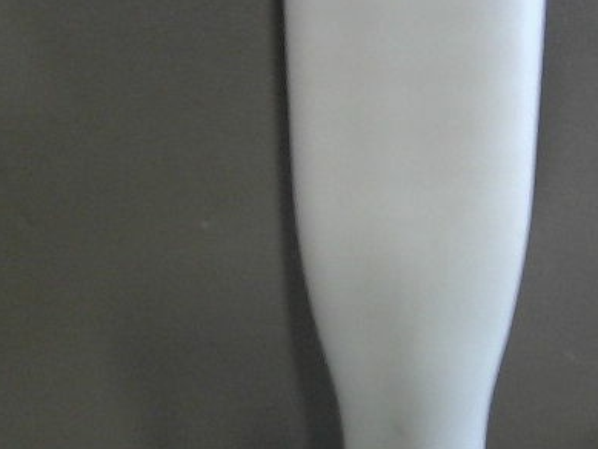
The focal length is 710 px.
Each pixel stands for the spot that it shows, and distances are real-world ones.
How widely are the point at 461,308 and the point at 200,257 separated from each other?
0.246 feet

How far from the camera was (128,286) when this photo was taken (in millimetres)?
194

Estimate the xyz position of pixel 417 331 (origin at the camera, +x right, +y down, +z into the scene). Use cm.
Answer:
(2.5, 2.2, 14.7)

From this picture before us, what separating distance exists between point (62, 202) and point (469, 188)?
0.104 meters

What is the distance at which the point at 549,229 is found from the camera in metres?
0.189

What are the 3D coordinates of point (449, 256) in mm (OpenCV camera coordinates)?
(31, 7, 146)

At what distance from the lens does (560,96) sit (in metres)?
0.175

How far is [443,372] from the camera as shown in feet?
0.488

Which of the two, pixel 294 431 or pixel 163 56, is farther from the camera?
pixel 294 431

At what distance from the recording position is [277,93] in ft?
0.573

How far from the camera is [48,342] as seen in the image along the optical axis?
0.201 metres

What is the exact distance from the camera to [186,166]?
0.596 feet

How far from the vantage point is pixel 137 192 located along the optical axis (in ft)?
0.605

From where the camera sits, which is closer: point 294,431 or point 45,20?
point 45,20

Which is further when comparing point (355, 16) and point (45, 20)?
point (45, 20)

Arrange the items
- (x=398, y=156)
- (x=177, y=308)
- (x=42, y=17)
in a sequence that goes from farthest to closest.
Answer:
(x=177, y=308) → (x=42, y=17) → (x=398, y=156)

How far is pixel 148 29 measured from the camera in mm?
169

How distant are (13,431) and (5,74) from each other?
0.103 meters

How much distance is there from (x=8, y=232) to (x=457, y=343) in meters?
0.117

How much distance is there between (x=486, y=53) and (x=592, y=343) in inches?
3.98

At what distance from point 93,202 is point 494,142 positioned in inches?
4.01

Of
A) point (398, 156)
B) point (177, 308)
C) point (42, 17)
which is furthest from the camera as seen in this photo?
point (177, 308)

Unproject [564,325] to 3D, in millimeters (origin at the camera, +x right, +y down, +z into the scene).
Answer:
(76, 29, 200)
